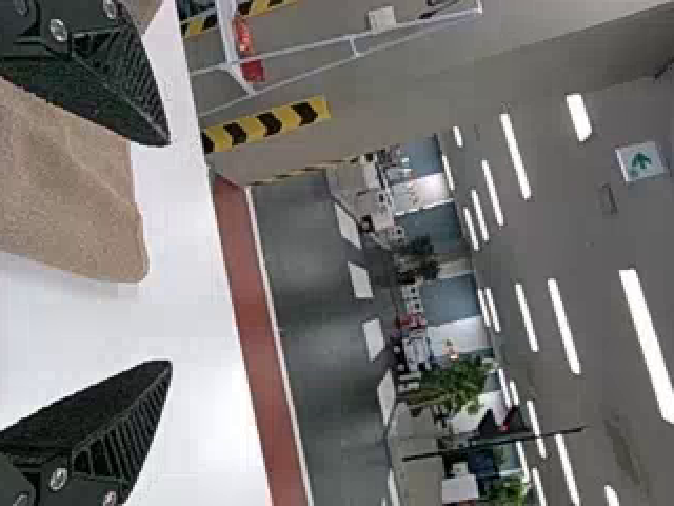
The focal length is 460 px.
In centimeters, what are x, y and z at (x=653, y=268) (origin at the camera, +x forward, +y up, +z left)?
(328.3, -11.7, -233.3)

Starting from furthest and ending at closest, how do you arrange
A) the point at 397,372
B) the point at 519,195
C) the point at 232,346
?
the point at 397,372
the point at 519,195
the point at 232,346

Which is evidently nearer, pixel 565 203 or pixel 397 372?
pixel 565 203

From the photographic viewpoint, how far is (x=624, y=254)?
3693mm

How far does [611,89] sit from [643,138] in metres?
0.50

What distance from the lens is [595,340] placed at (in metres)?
4.96

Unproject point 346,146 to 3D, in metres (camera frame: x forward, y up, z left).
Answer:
(2.776, 0.646, -0.059)

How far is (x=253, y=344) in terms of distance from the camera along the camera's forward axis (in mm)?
2770

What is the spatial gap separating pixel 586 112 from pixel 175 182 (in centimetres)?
407.9

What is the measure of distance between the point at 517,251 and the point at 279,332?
5.75 metres

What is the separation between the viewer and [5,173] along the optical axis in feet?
0.97

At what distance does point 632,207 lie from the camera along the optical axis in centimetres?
337.4

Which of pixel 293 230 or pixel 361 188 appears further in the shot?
pixel 361 188

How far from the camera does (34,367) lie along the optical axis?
0.32 metres

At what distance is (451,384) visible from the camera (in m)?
8.66

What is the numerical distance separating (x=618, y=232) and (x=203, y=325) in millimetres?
4039

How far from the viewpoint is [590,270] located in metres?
4.55
